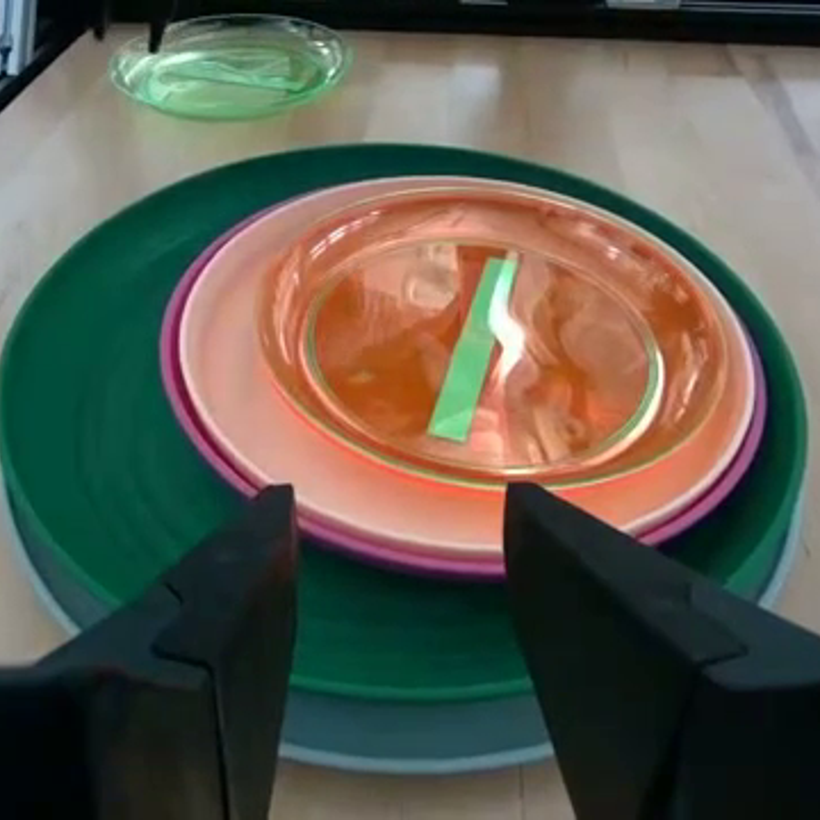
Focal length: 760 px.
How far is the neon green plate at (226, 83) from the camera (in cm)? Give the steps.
Physical size ≈ 15.8 cm
Opposite edges: (110, 67), (345, 67)
Size in pixels = 345 − 110 = 235 px
Depth = focal length × physical size / size in pixels = 760 × 15.8 / 235 = 51.1 cm
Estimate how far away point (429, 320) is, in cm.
26.2
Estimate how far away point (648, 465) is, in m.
0.203
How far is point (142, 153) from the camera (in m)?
0.417
